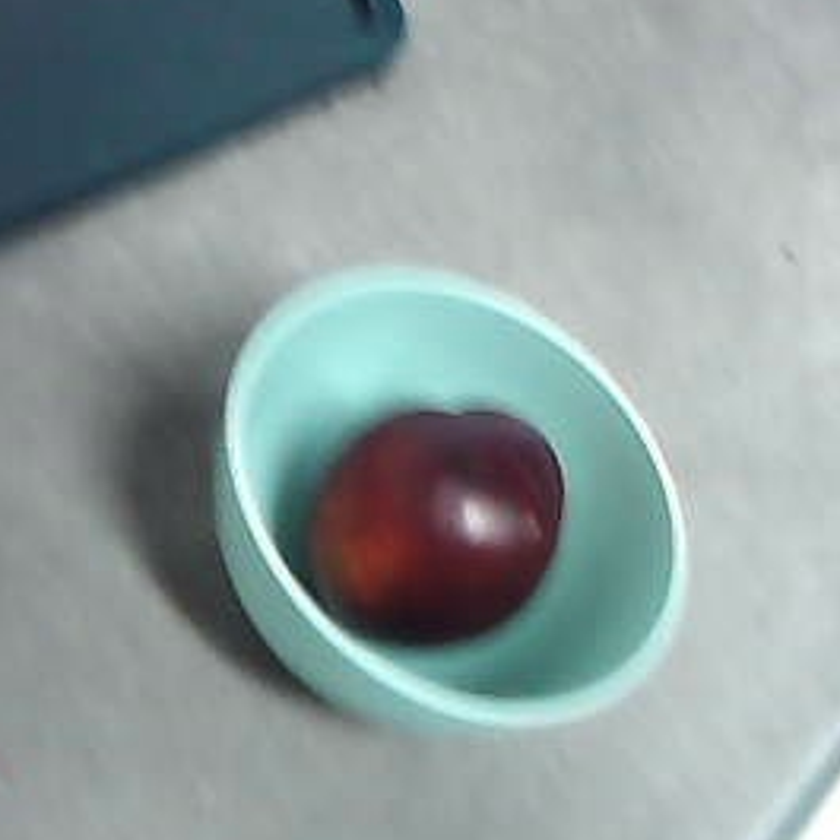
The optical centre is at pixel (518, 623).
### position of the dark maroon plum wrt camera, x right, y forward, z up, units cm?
[-1.9, 33.6, 2.3]

